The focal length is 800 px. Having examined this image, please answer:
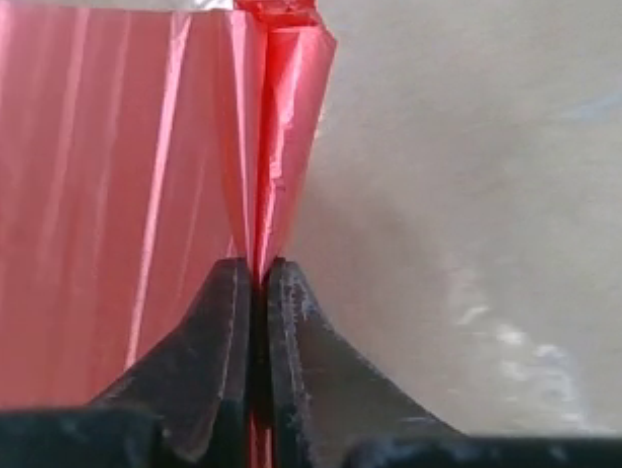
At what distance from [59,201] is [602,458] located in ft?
0.67

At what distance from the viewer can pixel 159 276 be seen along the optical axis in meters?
0.21

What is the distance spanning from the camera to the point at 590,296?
0.780ft

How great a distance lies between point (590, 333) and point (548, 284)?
0.02 m

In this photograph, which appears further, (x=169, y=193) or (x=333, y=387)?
(x=169, y=193)

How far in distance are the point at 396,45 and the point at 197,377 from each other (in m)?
0.18

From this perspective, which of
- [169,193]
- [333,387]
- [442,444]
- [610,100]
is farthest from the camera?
[610,100]

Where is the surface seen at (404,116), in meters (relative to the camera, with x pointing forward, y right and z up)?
(0.245, 0.028, 0.036)

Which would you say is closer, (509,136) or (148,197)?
(148,197)

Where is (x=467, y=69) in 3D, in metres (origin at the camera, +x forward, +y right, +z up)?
(0.244, 0.048, 0.050)

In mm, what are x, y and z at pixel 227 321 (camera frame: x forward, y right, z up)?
(111, -12, -12)

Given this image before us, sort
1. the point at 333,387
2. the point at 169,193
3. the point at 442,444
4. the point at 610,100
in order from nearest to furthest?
the point at 442,444 < the point at 333,387 < the point at 169,193 < the point at 610,100

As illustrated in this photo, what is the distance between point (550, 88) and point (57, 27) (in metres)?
0.15

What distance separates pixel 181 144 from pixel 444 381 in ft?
0.34

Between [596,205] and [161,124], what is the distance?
12.9 cm

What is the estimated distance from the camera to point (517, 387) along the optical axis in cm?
23.8

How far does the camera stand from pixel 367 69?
0.25 m

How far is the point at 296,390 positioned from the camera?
8.7cm

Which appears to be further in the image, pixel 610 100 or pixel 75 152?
pixel 610 100

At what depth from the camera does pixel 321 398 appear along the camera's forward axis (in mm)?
85

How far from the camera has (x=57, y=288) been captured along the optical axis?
22.2 centimetres

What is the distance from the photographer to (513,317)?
9.42 inches

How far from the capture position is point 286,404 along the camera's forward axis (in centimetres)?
8.3
